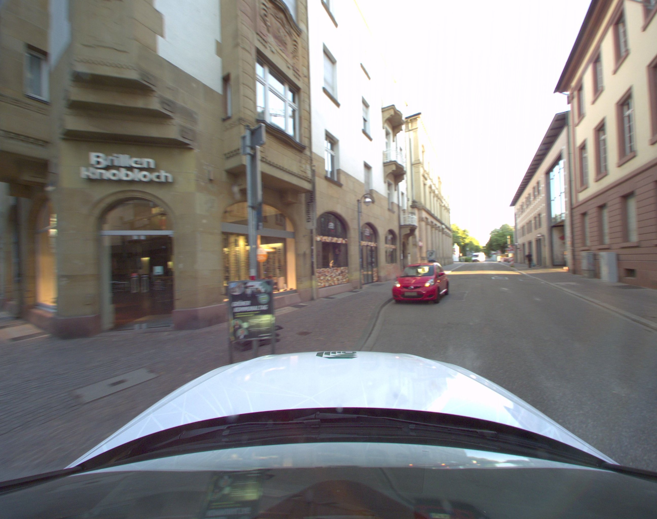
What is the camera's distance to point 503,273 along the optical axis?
21601 millimetres

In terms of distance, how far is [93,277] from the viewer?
5.37 meters

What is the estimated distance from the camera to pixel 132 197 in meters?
5.58

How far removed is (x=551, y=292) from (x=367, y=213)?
361 inches

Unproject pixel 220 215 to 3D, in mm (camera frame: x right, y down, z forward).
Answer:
(-2920, -1100, 6373)

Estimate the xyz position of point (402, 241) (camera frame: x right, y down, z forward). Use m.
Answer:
(5.75, -1.33, 20.35)

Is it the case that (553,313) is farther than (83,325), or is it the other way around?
(553,313)

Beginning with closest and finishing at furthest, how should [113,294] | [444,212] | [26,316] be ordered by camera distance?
[113,294]
[26,316]
[444,212]

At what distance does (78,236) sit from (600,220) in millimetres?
22260

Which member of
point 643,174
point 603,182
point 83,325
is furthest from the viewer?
point 603,182

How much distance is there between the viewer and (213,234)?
20.2ft

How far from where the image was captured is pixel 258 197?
3886 millimetres

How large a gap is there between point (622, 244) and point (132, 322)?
63.9 ft

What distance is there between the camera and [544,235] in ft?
82.9

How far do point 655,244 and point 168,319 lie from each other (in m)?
17.0

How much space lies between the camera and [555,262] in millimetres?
24236

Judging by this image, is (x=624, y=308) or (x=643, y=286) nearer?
(x=624, y=308)

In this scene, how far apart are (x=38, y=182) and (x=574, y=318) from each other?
13.1m

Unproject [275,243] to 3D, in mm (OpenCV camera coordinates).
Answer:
(-2354, -600, 10053)

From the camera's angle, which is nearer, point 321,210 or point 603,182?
point 321,210

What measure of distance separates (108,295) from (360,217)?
10.6 m

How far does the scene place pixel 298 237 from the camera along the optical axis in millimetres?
9116

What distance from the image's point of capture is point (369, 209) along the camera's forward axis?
581 inches
